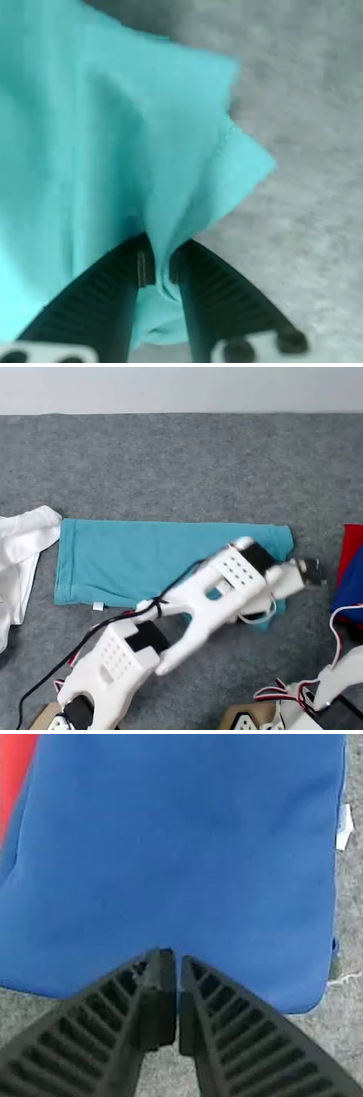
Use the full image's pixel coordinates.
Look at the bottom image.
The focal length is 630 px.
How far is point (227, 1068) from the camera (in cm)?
9.9
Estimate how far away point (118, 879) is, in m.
0.264
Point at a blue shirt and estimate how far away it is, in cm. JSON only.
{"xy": [177, 797], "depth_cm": 27.3}
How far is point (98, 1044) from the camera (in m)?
0.104
